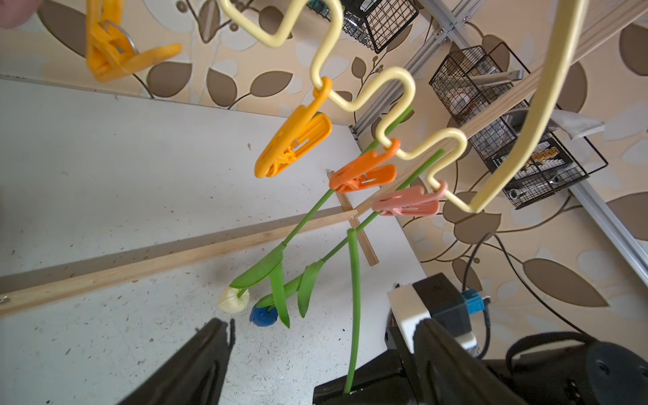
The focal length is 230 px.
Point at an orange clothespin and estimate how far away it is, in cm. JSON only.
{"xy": [304, 130], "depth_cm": 13.6}
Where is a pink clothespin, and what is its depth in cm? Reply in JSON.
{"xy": [408, 201], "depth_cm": 16.9}
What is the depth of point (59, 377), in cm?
25.0
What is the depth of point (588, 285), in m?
0.525
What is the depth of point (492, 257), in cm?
65.8
